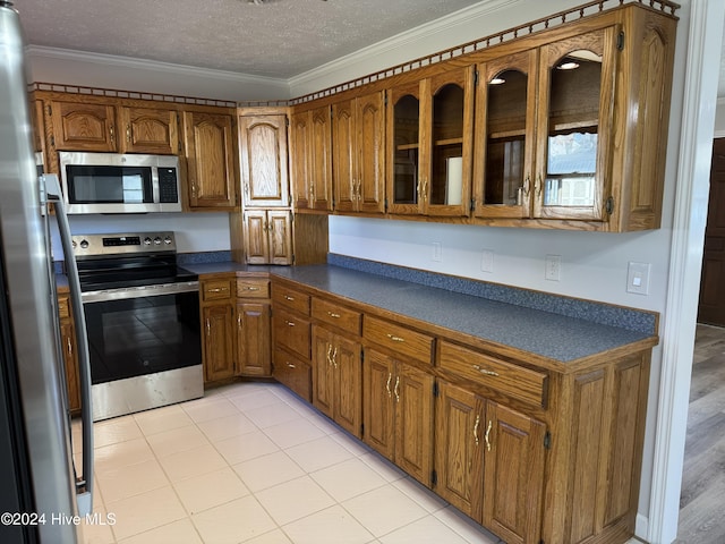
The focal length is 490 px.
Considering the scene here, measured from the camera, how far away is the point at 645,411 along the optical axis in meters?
2.05

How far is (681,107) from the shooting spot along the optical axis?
1872 millimetres

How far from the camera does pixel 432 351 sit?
224 centimetres

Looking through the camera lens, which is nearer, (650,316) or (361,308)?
(650,316)

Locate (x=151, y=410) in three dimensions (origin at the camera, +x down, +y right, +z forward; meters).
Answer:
(0.99, -1.50, 3.46)

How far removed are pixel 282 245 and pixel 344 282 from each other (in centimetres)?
92

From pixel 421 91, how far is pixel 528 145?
2.60 ft

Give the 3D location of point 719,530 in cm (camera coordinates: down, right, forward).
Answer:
(117, 161, 220)

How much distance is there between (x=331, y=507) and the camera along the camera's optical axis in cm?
237

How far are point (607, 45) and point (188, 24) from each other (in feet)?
7.59

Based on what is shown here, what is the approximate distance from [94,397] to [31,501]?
275cm

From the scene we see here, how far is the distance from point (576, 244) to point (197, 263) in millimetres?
3033

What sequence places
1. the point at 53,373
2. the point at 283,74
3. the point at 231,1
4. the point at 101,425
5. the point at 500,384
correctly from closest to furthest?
the point at 53,373 → the point at 500,384 → the point at 231,1 → the point at 101,425 → the point at 283,74

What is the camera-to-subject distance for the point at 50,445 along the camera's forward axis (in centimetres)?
84

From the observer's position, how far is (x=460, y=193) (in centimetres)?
241

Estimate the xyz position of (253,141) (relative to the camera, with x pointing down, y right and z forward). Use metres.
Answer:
(-1.04, -0.87, 3.89)

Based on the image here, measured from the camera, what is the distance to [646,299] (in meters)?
2.03

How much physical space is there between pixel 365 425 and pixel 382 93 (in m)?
1.93

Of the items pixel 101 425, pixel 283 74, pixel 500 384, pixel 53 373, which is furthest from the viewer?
pixel 283 74

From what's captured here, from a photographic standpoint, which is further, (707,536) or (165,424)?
(165,424)

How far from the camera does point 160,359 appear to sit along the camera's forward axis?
3475 mm

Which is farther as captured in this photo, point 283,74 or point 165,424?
point 283,74

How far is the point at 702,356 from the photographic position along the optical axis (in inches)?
179
